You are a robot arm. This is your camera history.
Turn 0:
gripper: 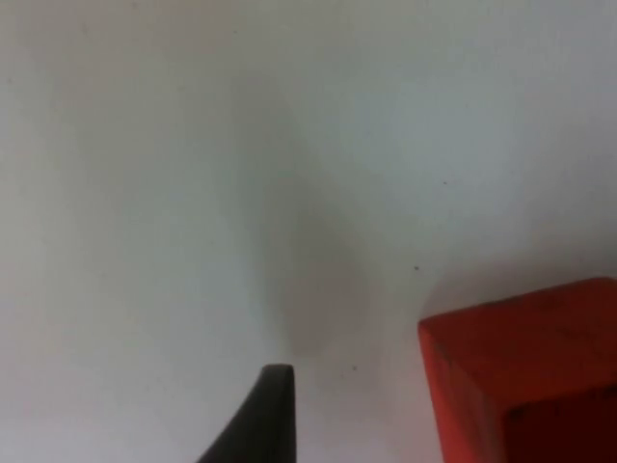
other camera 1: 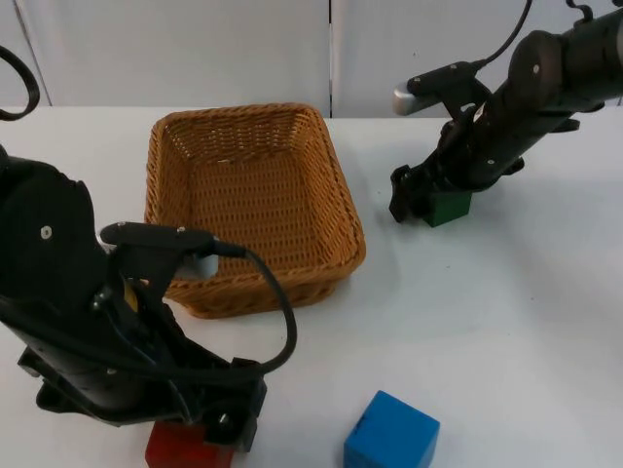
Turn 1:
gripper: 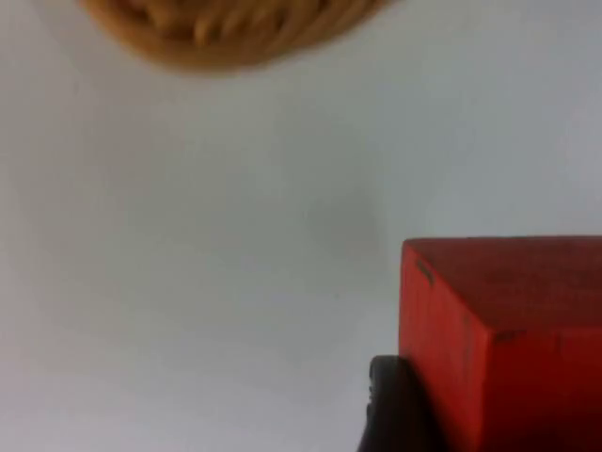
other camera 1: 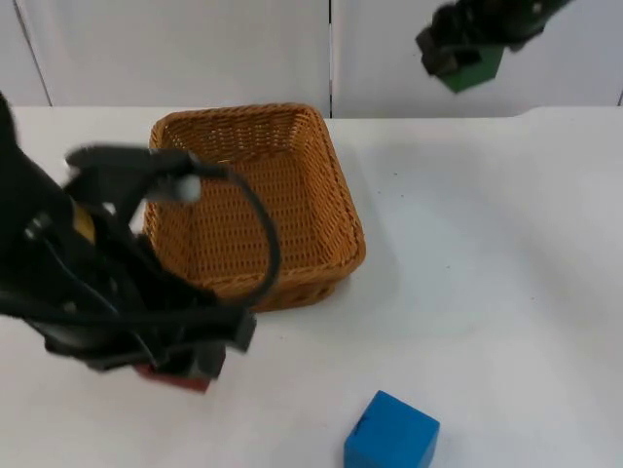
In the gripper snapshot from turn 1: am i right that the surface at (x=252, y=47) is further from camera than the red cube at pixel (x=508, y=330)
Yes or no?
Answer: Yes.
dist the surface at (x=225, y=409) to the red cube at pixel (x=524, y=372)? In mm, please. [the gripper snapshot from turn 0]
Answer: approx 73 mm
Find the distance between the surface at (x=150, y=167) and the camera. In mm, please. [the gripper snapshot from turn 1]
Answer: Roughly 201 mm from the viewpoint.
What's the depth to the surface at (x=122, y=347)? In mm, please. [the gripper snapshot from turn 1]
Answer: 204 mm, roughly.
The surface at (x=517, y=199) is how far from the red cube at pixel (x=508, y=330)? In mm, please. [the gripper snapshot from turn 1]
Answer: About 160 mm.
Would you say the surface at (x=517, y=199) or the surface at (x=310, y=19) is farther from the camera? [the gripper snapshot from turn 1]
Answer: I'd go with the surface at (x=517, y=199).
